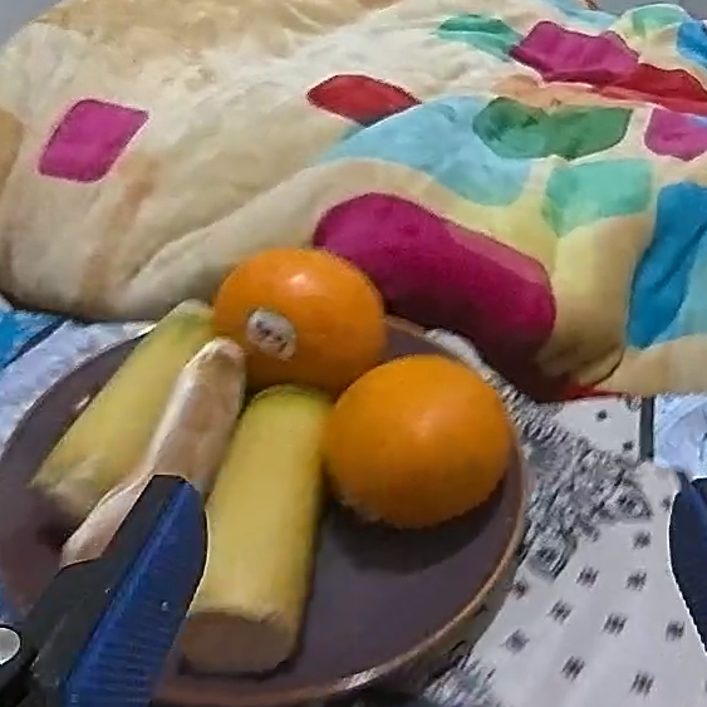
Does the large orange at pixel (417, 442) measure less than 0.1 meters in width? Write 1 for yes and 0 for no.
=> 1
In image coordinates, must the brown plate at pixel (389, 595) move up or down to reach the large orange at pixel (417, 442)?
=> Up.
